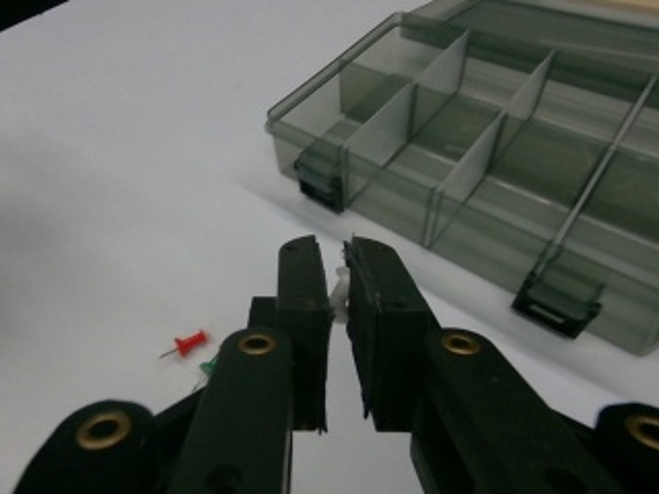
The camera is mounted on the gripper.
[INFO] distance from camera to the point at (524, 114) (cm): 26.0
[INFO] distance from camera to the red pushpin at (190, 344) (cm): 18.9
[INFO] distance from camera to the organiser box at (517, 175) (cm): 23.6
